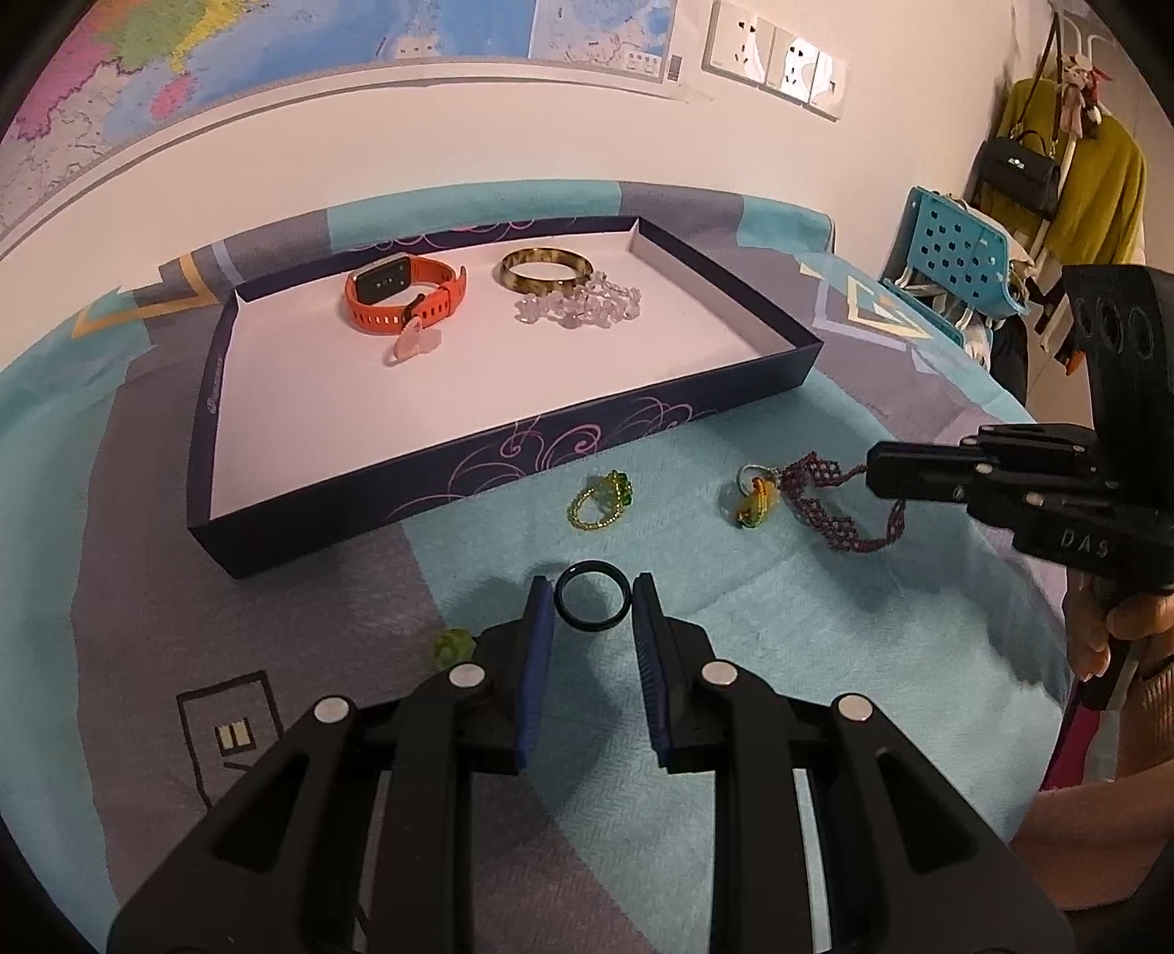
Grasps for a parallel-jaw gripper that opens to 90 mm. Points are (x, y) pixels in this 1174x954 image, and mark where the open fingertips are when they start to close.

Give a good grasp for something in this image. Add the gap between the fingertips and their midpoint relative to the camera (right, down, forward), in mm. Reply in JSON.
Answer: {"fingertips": [[720, 480], [790, 531]], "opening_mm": 35, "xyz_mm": [66, 13, 170]}

